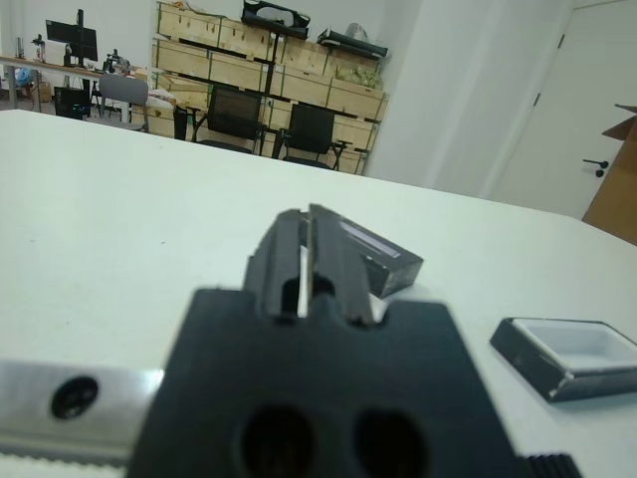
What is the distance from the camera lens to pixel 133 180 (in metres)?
0.356

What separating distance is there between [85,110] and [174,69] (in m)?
0.971

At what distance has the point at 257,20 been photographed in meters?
2.557

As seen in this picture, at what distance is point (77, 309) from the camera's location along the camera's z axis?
0.502ft

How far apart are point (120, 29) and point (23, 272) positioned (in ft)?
12.205

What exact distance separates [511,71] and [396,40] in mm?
1001

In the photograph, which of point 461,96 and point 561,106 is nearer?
point 561,106

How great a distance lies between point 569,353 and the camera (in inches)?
7.97

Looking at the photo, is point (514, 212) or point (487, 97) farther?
point (487, 97)

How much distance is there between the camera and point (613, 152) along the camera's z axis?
175.3cm

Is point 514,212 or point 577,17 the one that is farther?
point 577,17

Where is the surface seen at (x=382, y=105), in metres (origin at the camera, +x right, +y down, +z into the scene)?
(0.767, -1.324, 2.856)

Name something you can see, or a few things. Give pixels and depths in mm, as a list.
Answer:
- lid (383,260): 233 mm

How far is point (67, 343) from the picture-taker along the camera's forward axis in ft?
0.437

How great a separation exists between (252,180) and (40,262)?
0.325 meters

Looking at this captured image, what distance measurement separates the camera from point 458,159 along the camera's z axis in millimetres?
2680

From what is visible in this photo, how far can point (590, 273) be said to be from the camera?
40.4cm

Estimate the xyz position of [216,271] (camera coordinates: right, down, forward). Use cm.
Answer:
(-6.4, 2.2, 21.3)
